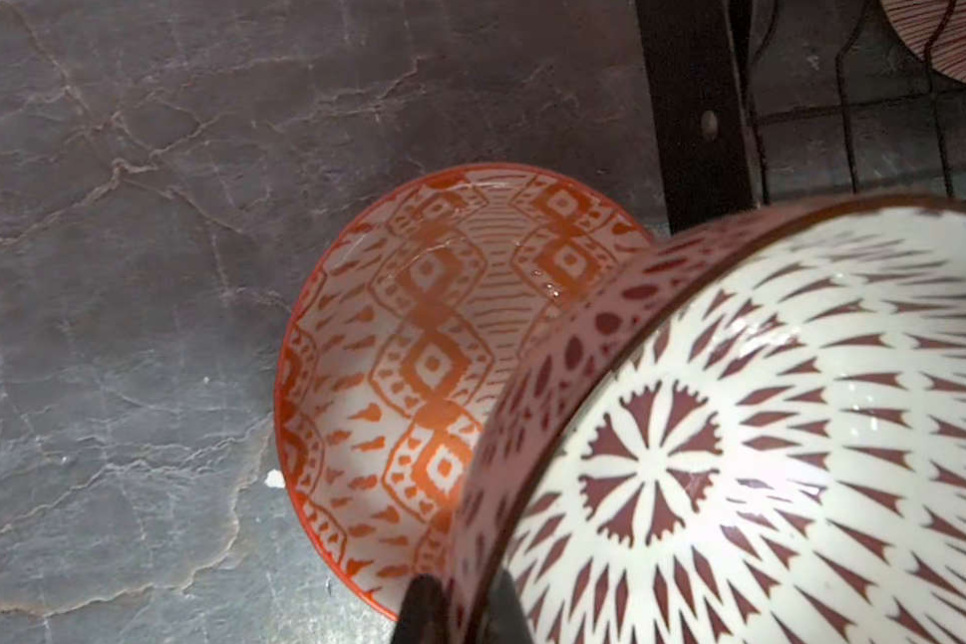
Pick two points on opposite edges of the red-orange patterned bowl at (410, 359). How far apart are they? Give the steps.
Real span ~ 10.6 cm
Edge pixels: (305, 531), (538, 168)
Apparent span = sqrt((538 - 305)**2 + (531 - 168)**2) = 431 px
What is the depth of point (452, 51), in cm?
24.1
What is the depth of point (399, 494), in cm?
18.9
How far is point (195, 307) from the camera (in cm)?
22.2
